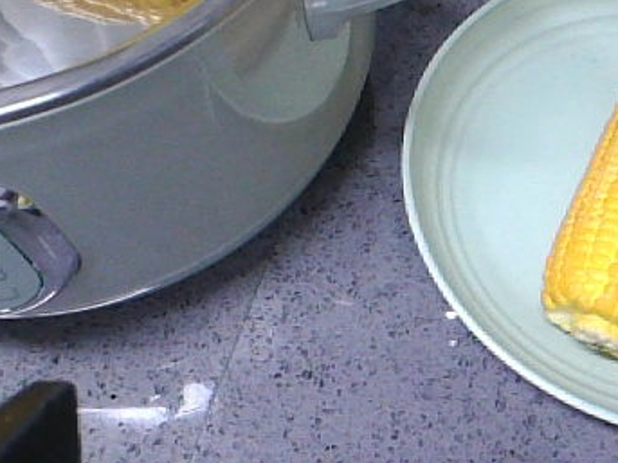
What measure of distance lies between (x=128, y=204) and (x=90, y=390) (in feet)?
0.32

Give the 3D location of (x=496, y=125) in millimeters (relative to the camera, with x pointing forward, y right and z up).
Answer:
(352, 75, 42)

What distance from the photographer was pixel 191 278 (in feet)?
1.12

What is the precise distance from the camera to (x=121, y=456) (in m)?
0.32

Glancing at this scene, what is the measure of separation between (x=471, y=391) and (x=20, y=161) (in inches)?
6.78

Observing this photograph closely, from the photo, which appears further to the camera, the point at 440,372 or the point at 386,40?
the point at 386,40

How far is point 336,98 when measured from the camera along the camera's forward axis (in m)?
0.31

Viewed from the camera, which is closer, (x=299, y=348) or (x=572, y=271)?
(x=572, y=271)

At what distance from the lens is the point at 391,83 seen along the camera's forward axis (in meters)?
0.38

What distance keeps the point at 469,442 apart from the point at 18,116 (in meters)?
0.18

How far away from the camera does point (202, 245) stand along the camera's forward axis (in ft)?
0.97

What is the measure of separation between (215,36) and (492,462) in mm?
172

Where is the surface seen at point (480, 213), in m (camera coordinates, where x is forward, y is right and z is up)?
(0.338, 0.066, 0.007)

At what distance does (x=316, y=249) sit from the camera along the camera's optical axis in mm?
345

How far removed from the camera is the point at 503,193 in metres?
0.34

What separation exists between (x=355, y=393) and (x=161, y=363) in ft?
0.23

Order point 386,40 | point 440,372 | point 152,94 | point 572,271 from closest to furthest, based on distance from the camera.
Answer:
point 152,94, point 572,271, point 440,372, point 386,40

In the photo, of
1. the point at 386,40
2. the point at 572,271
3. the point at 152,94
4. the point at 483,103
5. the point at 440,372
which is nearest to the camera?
the point at 152,94

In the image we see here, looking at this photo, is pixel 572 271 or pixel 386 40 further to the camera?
pixel 386 40

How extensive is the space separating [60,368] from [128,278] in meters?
0.06

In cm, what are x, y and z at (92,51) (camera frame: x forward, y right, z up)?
(35.6, -8.4, 7.0)

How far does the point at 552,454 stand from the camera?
304mm

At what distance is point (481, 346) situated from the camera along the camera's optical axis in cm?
32.3
